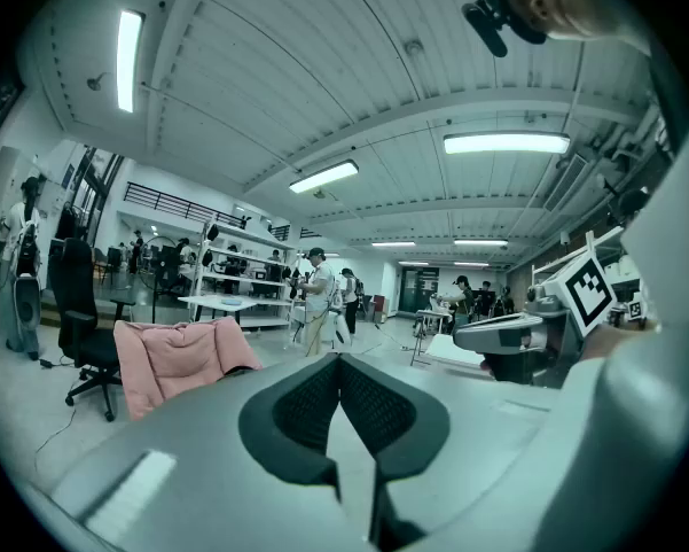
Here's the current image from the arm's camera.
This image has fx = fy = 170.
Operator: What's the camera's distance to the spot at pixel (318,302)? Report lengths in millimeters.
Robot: 1990 mm.
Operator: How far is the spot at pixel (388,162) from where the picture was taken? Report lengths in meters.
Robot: 2.102 m.
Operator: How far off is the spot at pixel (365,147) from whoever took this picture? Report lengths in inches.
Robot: 73.8 in.
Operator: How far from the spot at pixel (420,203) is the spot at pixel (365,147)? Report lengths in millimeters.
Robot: 1594 mm.
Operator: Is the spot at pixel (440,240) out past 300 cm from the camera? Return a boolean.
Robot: True
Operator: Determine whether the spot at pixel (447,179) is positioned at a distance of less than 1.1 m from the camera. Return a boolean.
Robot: False
